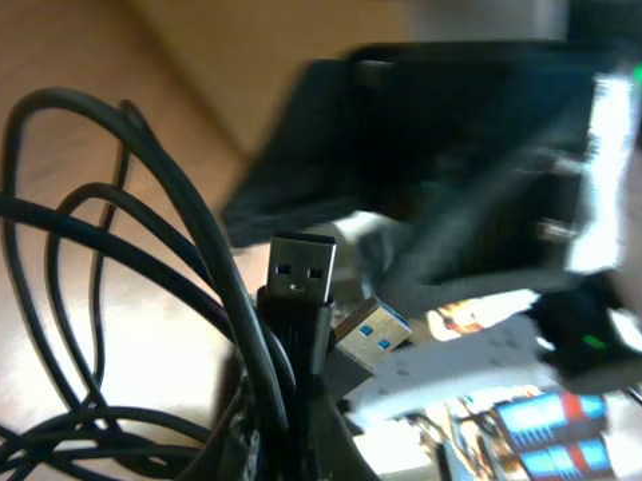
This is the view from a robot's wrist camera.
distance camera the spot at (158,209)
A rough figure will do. Approx. 22 inches
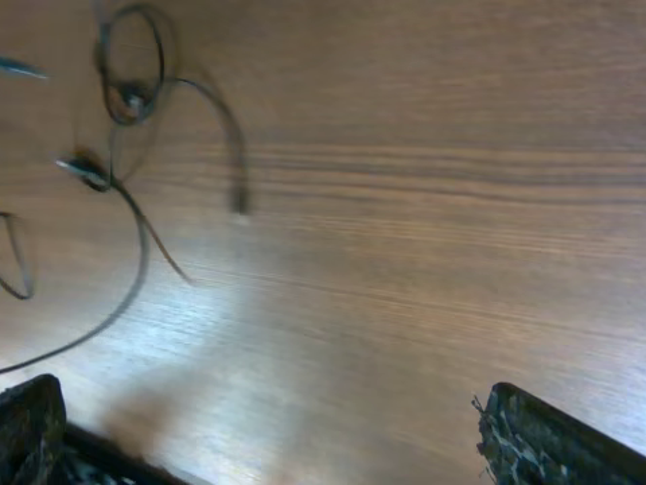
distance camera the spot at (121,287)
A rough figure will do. Approx. 17 inches
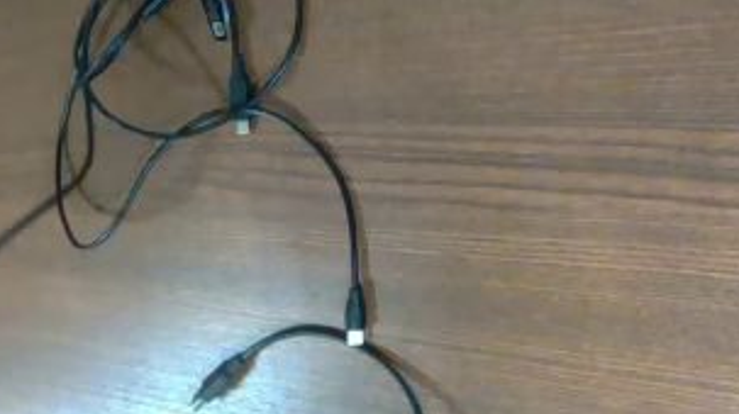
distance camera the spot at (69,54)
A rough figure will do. Approx. 20 inches
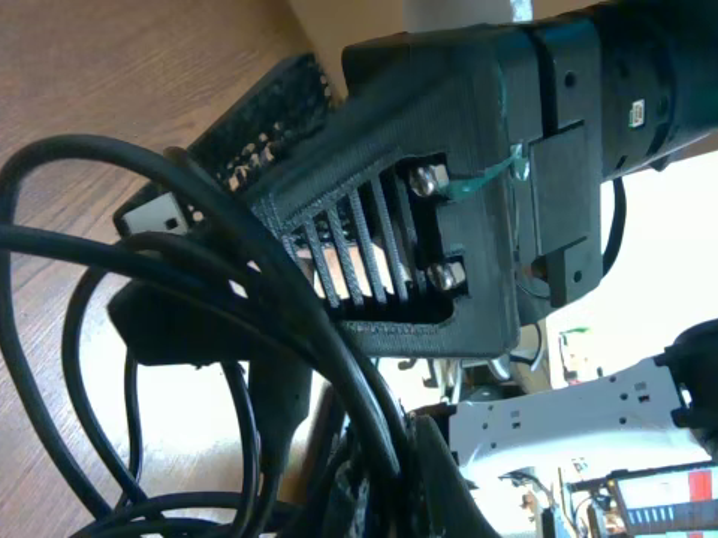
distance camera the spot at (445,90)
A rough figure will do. Approx. 3 inches
